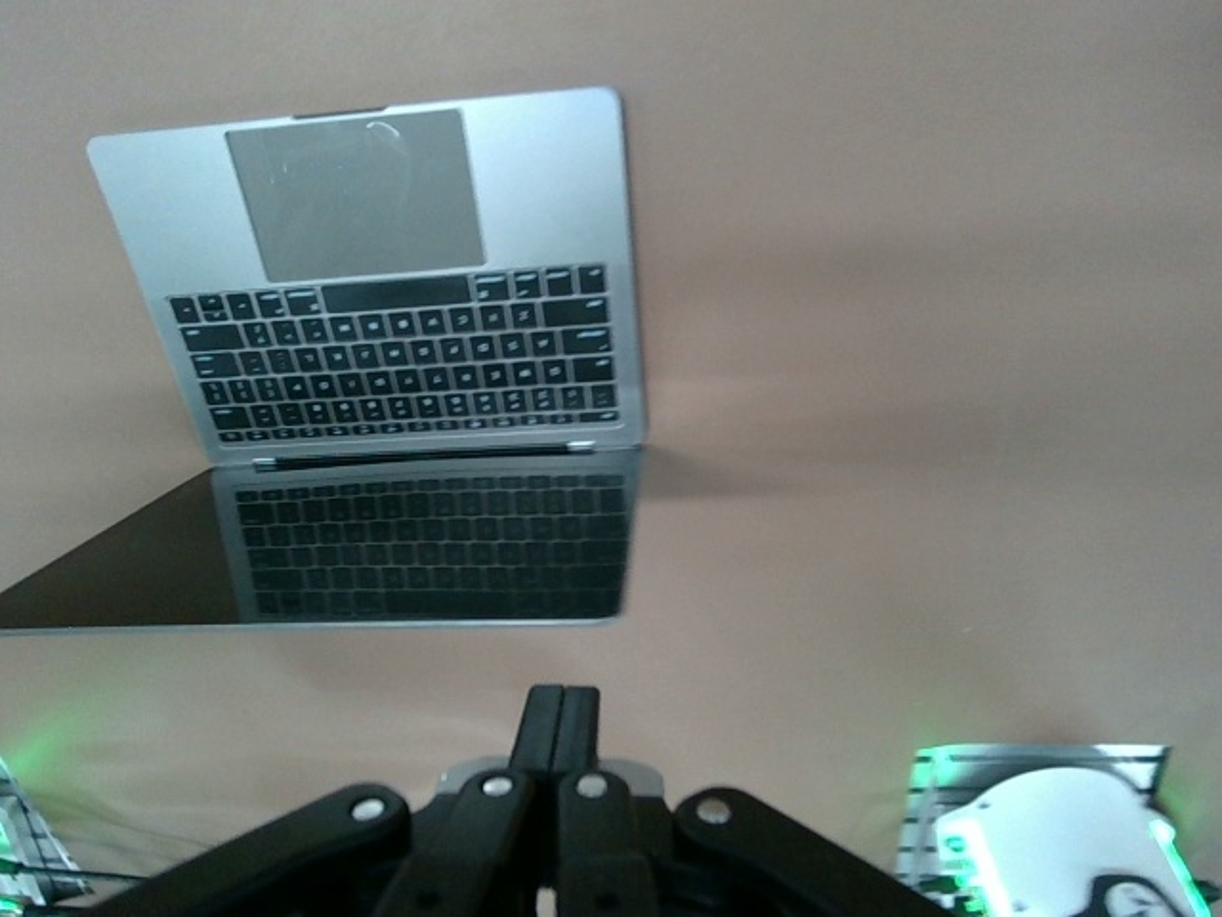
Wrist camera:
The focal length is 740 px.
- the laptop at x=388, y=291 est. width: 30.3 centimetres
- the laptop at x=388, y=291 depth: 44.4 centimetres
